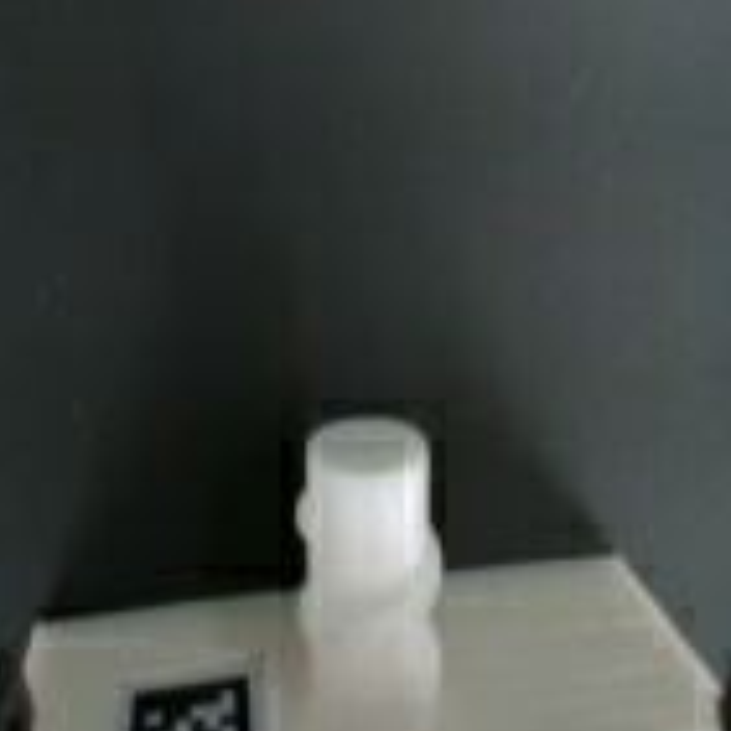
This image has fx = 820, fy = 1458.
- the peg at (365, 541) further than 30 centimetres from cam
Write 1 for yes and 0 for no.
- 0
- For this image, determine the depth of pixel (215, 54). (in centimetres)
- 15.4 centimetres
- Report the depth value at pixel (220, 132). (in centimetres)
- 15.6 centimetres
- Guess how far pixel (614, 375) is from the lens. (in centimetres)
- 17.9 centimetres
